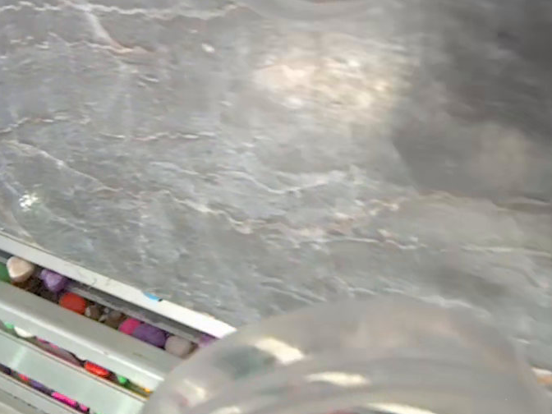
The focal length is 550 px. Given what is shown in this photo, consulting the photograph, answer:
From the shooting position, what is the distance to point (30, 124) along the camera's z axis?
7.34 inches

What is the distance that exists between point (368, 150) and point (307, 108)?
1.7 centimetres

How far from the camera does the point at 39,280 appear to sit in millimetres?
271

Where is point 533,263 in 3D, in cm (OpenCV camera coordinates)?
(5.9, 1.2, 12.1)

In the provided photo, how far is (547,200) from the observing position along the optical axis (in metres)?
0.112

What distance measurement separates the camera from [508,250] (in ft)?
0.400

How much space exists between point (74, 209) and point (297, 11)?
112 mm

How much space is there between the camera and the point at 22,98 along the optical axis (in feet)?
0.597

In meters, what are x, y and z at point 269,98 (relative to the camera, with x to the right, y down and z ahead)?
(-0.001, -0.025, 0.135)

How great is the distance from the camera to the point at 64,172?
0.622 ft

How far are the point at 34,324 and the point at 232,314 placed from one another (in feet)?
0.377

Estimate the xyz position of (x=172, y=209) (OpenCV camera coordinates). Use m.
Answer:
(-0.030, 0.000, 0.172)

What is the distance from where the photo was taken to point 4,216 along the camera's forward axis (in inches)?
8.67

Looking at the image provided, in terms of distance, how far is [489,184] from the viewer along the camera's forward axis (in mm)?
117

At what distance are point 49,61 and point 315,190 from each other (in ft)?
0.289

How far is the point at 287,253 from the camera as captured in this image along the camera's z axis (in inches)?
6.17
